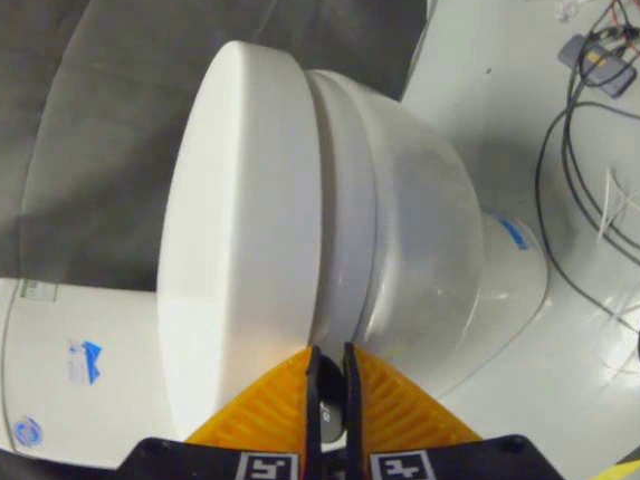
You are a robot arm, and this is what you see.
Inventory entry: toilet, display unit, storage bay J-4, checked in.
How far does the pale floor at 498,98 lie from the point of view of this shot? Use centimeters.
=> 48.1 centimeters
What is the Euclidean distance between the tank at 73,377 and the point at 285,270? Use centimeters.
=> 43.5 centimeters
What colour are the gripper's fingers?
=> The gripper's fingers are orange.
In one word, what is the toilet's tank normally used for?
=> Flushing
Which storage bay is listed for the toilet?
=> The toilet is listed in storage bay J-4.
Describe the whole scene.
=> A white toilet with its lid closed appears sideways in the view, with blue stickers on its tank and base. It stands on a pale floor beside a dark grey surface, and cables lie on the floor nearby. A gripper with two fingers reaches in from the edge of the photo.
